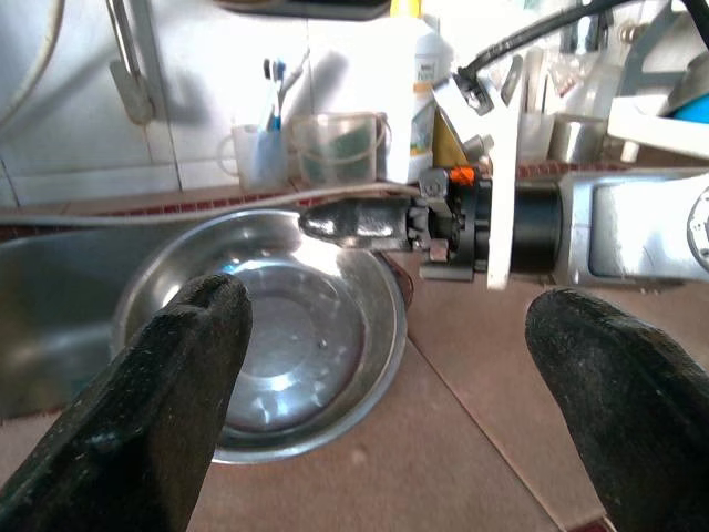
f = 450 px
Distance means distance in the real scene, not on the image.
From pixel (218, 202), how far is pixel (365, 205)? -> 37.5 centimetres
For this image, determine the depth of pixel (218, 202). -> 56.0 centimetres
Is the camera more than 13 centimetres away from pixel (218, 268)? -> Yes
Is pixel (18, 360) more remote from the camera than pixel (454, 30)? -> No
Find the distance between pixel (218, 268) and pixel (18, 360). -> 37.5 centimetres
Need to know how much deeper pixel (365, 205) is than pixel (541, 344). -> 14.0 centimetres
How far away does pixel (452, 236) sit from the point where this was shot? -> 21.1 centimetres
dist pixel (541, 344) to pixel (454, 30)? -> 68.2 centimetres
